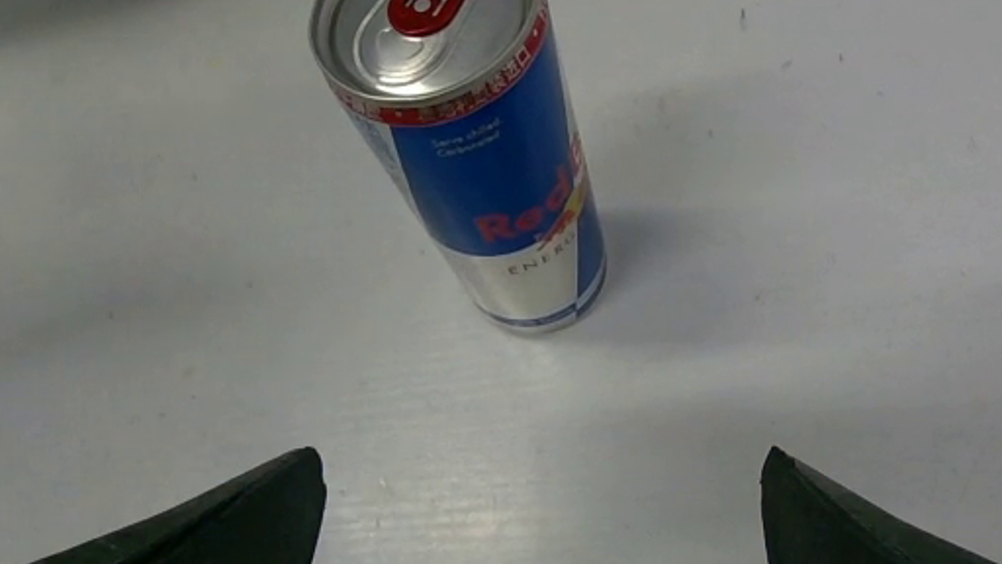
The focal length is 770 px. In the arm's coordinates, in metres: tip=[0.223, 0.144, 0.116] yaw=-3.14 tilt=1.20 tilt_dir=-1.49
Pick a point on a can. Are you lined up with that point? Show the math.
Can: pixel (429, 18)
Spot straight below the gripper: (617, 538)
Error right in the image ~ -0.021 m
Error up in the image ~ 0.095 m
Image right, in the arm's axes = (cos(yaw), sin(yaw)) = (cos(-3.14), sin(-3.14)) = (-1.000, -0.002)
Image up, in the arm's axes = (-sin(yaw), cos(yaw)) = (0.002, -1.000)
Move = error right * image right + error up * image up = -0.021 * (-1.000, -0.002) + 0.095 * (0.002, -1.000) = (0.021, -0.095) m
Target = tip + move = (0.223, 0.144) + (0.021, -0.095) = (0.244, 0.049) m
Length of the move = sqrt(0.021**2 + (-0.095)**2) = 0.097 m
Lined up (within 0.02 m)? 0.097 >= 0.02, so no
